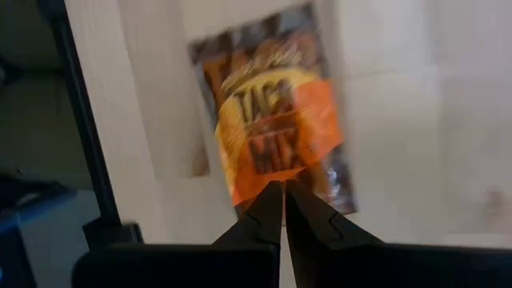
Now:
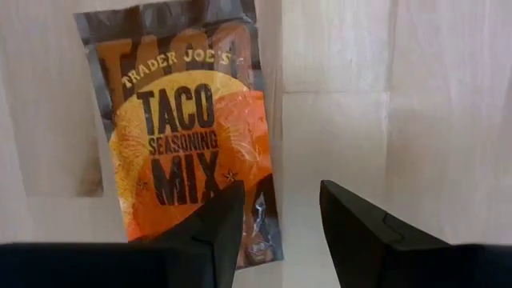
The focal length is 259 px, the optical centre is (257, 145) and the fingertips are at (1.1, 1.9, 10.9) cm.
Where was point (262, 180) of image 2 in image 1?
[335, 148]
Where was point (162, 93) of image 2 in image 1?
[252, 90]
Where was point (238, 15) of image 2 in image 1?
[304, 23]
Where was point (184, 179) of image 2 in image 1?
[275, 153]
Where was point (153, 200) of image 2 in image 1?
[251, 172]
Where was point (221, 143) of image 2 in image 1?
[299, 123]
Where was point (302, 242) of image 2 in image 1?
[374, 197]
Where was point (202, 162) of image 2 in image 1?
[287, 139]
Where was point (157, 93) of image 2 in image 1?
[248, 91]
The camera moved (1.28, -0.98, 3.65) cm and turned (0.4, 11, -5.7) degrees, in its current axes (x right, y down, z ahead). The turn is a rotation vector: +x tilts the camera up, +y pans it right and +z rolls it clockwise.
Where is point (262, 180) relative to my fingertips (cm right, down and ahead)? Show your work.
Same point in image 1: (335, 148)
Lens distortion: small
Without the rotation = (335, 148) rotated by (-0.4, -11, 5.7) degrees = (282, 155)
Parallax in y = 155 - 180 = -25 px
Pixels from centre = 155 - 145 = 10 px
Depth = (focal length · move down - pixels from centre · move ahead) / parallax = (259 · (-0.98) - 10 · 3.65) / (-25) = (-253.82 - 36.5) / (-25) = -290.32 / (-25) = 11.6 cm
Right of the camera = (x - centre x) · depth / focal length = (262 - 257) · 11.6 / 259 = 0.2 cm
Down from the camera = (y - centre y) · depth / focal length = (180 - 145) · 11.6 / 259 = 1.6 cm
From the fingertips = (right, down, depth) - fingertips = (0.2, 1.6, 11.6) - (1.1, 1.9, 10.9) = (-0.9, -0.3, 0.7) cm
Between the fingers? maybe
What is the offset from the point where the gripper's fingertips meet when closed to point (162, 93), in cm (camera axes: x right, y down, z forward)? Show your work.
Same point in image 1: (252, 90)
Lens distortion: small
Without the rotation = (252, 90) rotated by (-0.4, -11, 5.7) degrees = (207, 88)
Parallax in x = 207 - 162 = 45 px
Pixels from centre = 207 - 257 = -50 px
Depth = (focal length · move right - pixels from centre · move ahead) / parallax = (259 · 1.28 - (-50) · 3.65) / 45 = (331.52 - (-182.5)) / 45 = 514.02 / 45 = 11.4 cm
Right of the camera = (x - centre x) · depth / focal length = (162 - 257) · 11.4 / 259 = -4.2 cm
Down from the camera = (y - centre y) · depth / focal length = (93 - 145) · 11.4 / 259 = -2.3 cm
From the fingertips = (right, down, depth) - fingertips = (-4.2, -2.3, 11.4) - (1.1, 1.9, 10.9) = (-5.3, -4.2, 0.5) cm
Between the fingers? no
